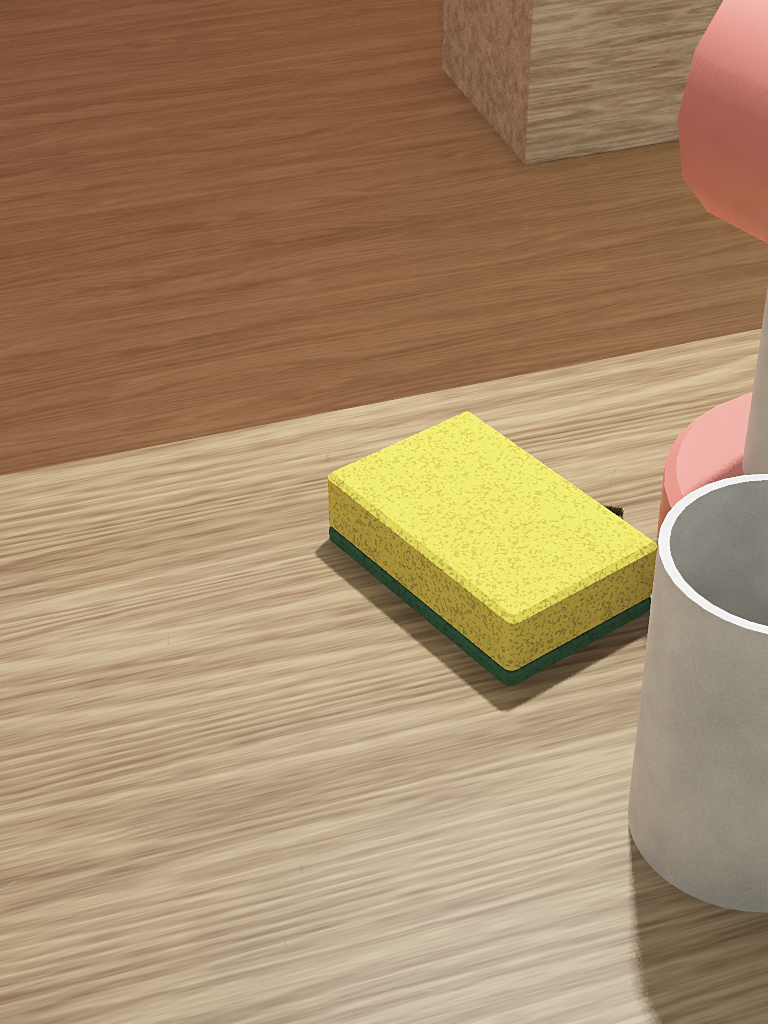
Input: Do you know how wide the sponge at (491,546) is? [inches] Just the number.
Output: 2.9
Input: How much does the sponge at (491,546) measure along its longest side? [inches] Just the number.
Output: 4.2
